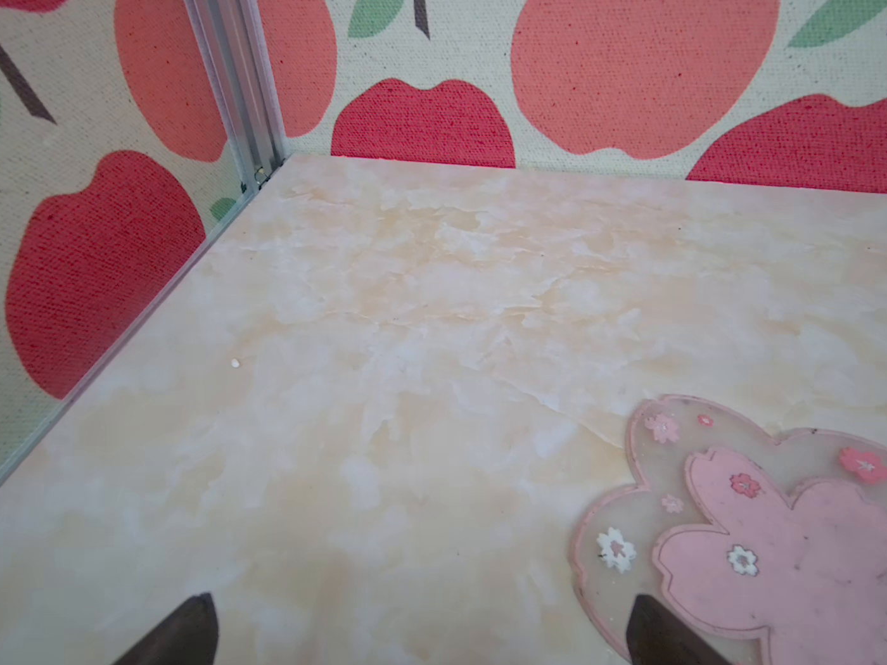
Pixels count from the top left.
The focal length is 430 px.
[INFO] sideways offset of the pink coaster at (798, 542) from fingertips: right by 14.2 cm
[INFO] the pink coaster at (798, 542) forward separation from the jaw tips along the gripper's axis: 5.3 cm
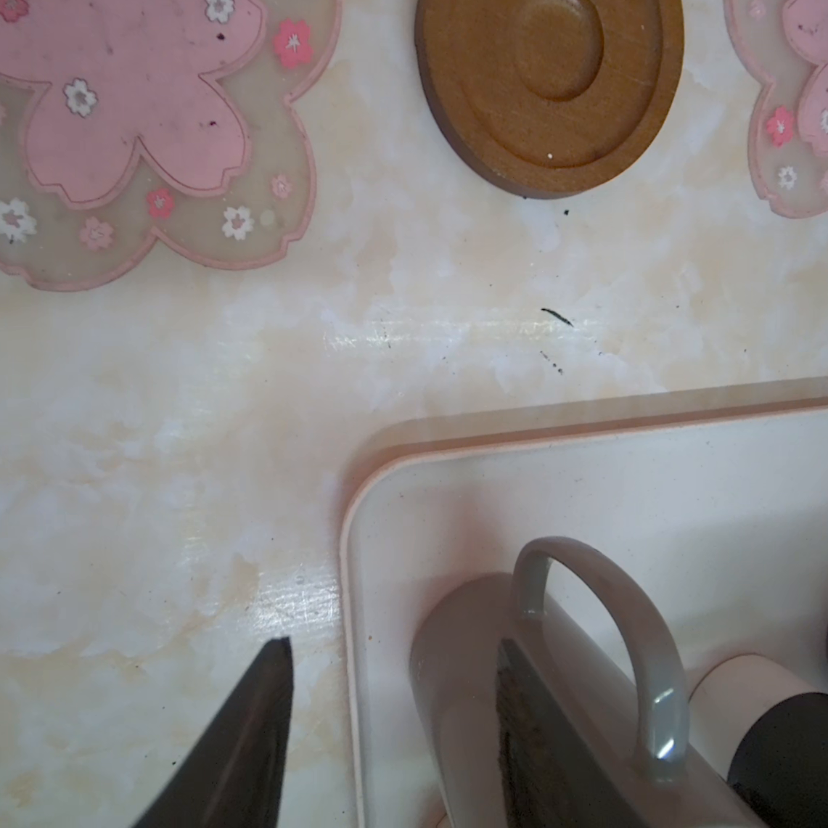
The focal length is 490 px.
[INFO] sideways offset of the flat-lying brown disc at (550, 43) from fingertips: right by 6.2 cm
[INFO] the flat-lying brown disc at (550, 43) forward separation from the jaw tips along the gripper's axis: 16.8 cm
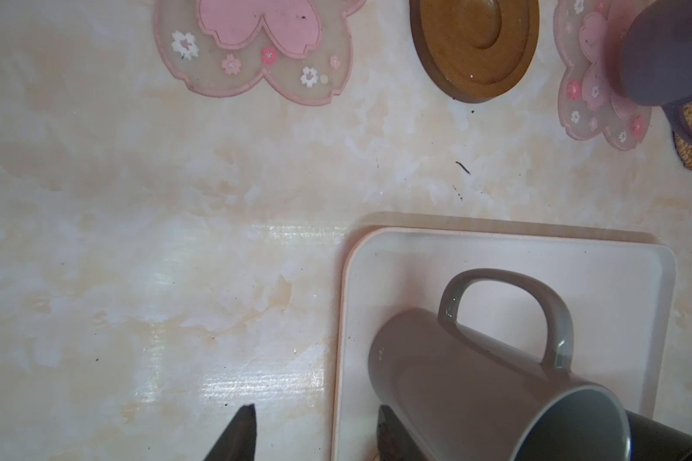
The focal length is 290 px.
[INFO] sideways offset of the flat-lying brown disc at (475, 38) from fingertips: right by 12.0 cm
[INFO] the grey cup at (522, 432) forward separation from the jaw tips along the gripper's axis: 0.9 cm
